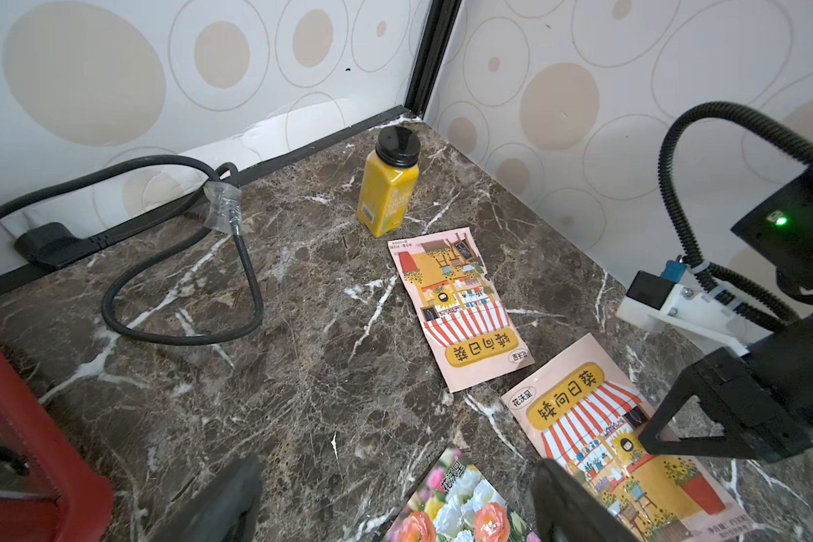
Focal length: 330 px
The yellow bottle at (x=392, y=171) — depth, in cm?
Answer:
31.6 centimetres
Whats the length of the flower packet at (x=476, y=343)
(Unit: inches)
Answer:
6.7 inches
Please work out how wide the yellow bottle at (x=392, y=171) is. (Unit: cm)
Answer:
5.2 centimetres
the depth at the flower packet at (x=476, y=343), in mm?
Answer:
341 millimetres
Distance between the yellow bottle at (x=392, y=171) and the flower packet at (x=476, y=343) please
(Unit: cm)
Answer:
18.3 centimetres
